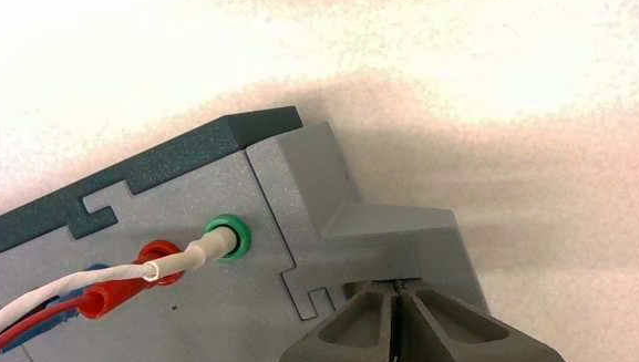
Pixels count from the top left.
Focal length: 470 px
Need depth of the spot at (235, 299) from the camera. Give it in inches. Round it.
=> 6 inches
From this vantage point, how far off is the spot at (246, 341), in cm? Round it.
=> 15 centimeters
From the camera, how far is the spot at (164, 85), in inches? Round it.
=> 9 inches
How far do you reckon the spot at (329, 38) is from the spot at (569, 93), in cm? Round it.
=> 10 centimeters
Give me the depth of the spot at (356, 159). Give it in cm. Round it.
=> 21 centimeters
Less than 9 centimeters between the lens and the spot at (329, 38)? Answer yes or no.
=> no
